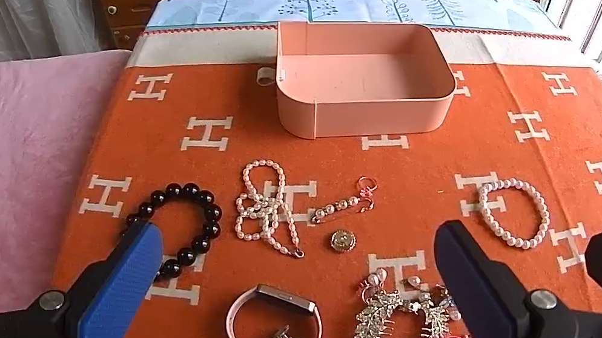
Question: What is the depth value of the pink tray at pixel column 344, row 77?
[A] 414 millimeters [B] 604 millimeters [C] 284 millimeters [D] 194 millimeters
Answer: A

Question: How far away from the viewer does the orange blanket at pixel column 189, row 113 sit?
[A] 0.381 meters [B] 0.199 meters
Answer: A

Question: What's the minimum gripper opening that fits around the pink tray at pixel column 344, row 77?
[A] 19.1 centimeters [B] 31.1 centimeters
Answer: A

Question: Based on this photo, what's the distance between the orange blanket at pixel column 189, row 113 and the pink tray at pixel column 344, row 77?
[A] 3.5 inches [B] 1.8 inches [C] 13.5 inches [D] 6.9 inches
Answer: D

